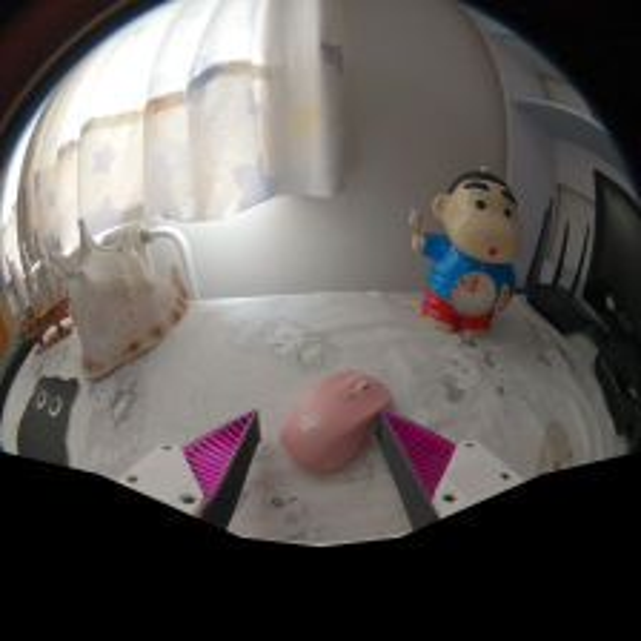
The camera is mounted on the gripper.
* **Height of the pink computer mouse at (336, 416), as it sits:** 3.0 centimetres
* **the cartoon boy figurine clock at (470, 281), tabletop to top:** 20.7 centimetres
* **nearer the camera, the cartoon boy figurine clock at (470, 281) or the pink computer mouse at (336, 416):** the pink computer mouse
